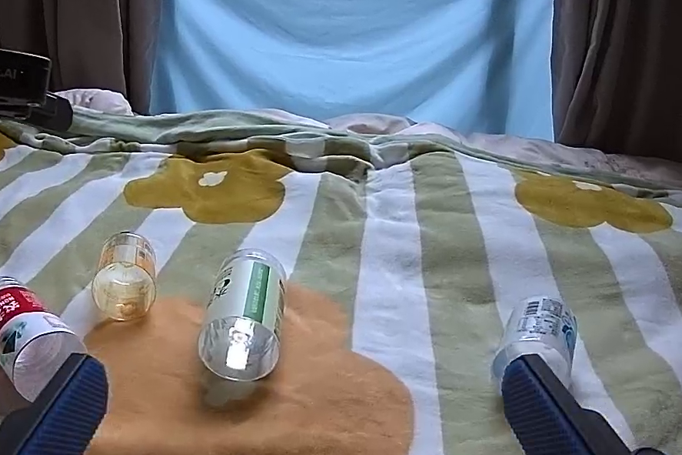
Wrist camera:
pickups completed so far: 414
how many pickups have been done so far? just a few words 414 pickups
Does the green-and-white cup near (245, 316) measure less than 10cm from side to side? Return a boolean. true
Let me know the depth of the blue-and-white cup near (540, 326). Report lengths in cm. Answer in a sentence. It's roughly 31.1cm from the lens.
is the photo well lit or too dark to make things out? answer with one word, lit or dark lit
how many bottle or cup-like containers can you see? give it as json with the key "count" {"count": 4}
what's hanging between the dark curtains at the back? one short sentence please a light blue cloth is hanging between the dark curtains.
